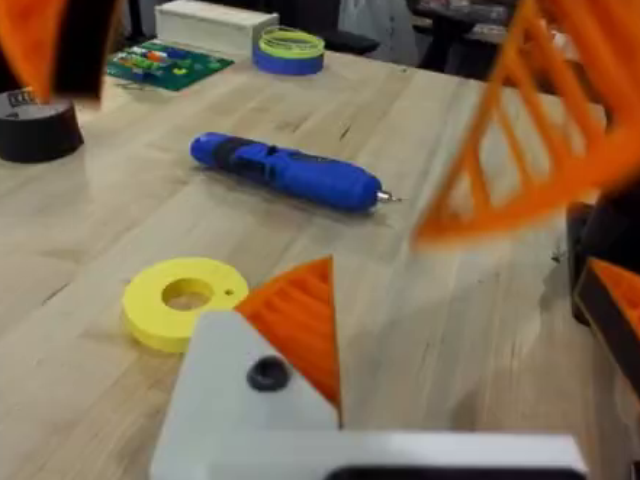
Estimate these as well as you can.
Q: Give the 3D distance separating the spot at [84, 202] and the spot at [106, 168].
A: 68 mm
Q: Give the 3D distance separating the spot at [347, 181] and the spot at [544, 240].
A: 207 mm
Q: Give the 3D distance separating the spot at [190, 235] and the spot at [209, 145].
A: 124 mm
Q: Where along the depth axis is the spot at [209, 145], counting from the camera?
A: 560 mm
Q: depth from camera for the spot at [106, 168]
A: 567 mm
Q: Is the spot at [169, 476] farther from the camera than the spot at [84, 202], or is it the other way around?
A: the spot at [84, 202]
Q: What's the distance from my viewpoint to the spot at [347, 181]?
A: 508 mm
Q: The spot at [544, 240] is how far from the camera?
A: 523 mm
